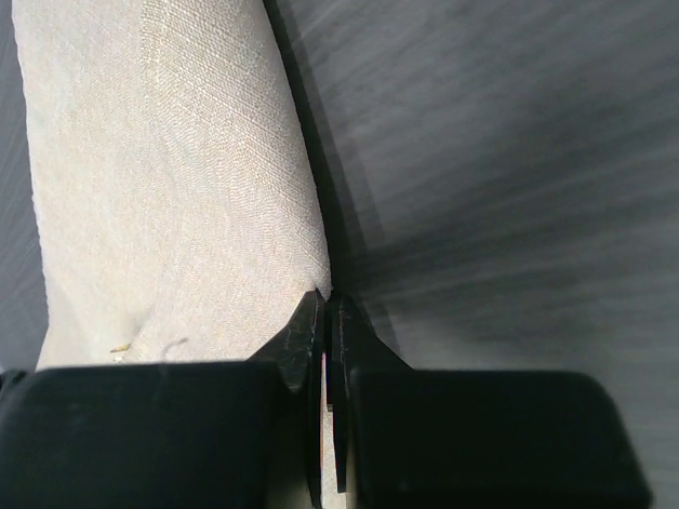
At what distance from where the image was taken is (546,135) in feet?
0.337

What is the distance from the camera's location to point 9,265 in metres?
0.453

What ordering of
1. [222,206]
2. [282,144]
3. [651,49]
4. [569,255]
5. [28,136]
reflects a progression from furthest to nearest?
[28,136] → [222,206] → [282,144] → [569,255] → [651,49]

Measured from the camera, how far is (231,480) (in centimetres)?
3.1

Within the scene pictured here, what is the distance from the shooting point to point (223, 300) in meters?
0.201

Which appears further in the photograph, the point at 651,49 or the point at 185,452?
the point at 651,49

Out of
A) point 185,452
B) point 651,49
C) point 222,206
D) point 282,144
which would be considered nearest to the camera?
point 185,452

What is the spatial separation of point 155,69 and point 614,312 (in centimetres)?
17.7

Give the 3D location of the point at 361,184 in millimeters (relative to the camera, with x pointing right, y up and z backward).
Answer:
(7, 23, -140)

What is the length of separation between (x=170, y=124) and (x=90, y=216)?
12.8 cm

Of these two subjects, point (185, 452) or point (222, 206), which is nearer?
point (185, 452)

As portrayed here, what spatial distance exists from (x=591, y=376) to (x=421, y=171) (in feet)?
0.245

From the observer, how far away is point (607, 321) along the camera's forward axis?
0.356 feet

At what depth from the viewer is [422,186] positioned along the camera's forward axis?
127 millimetres

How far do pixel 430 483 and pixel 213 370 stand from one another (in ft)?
0.061

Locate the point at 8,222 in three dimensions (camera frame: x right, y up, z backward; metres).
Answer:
(-0.316, 0.031, -0.400)

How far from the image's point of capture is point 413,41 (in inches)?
4.52

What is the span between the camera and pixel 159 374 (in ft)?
0.112

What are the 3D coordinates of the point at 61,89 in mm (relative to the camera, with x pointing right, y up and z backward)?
(-151, 90, -227)

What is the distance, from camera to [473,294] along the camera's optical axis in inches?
5.09

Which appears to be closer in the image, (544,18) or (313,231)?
(544,18)

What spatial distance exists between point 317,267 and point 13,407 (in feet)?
0.390
